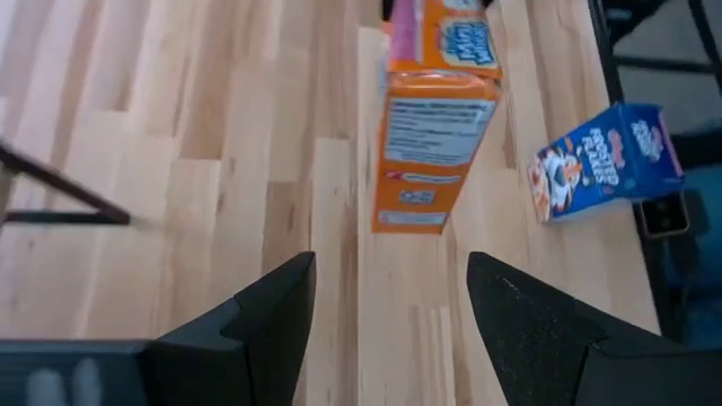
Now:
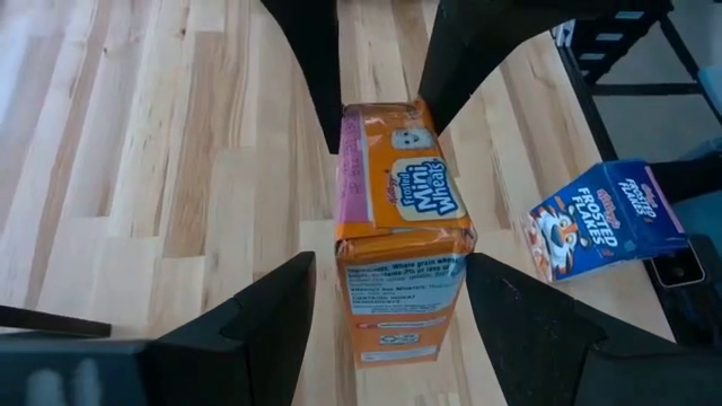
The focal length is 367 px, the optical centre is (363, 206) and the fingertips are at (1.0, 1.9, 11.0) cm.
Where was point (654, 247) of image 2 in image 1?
[652, 187]
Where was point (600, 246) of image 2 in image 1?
[602, 184]
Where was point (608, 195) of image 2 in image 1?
[618, 135]
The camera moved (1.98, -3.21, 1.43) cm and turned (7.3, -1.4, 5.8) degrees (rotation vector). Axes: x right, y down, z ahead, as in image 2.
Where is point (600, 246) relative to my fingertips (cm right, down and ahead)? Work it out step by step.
Match in image 1: (602, 184)
Lens distortion: small
With the camera's turn undone = (602, 184) rotated by (-7.3, 1.4, -5.8) degrees = (613, 206)
Shift in y = 206 - 246 = -40 px
Pixels from centre = 206 - 206 = 0 px
Depth = (focal length * move down - pixels from centre * move ahead) / shift = (367 * (-3.21) - 0 * 1.43) / (-40) = (-1178.07 - 0) / (-40) = -1178.07 / (-40) = 29.5 cm
Right of the camera ≈ 19.3 cm
Down from the camera ≈ 3.3 cm
From the fingertips = (right, down, depth) - fingertips = (19.3, 3.3, 29.5) - (1.0, 1.9, 11.0) = (18.3, 1.4, 18.5) cm
Between the fingers? no
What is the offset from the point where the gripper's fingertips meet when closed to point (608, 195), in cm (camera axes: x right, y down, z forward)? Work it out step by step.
Match in image 1: (618, 135)
Lens distortion: small
With the camera's turn undone = (618, 135) rotated by (-7.3, 1.4, -5.8) degrees = (620, 156)
Shift in y = 156 - 195 = -39 px
Pixels from centre = 156 - 206 = -50 px
Depth = (focal length * move down - pixels from centre * move ahead) / shift = (367 * (-3.21) - (-50) * 1.43) / (-39) = (-1178.07 - (-71.5)) / (-39) = -1106.57 / (-39) = 28.4 cm
Right of the camera ≈ 19.2 cm
Down from the camera ≈ -0.8 cm
From the fingertips = (right, down, depth) - fingertips = (19.2, -0.8, 28.4) - (1.0, 1.9, 11.0) = (18.2, -2.7, 17.4) cm
Between the fingers? no
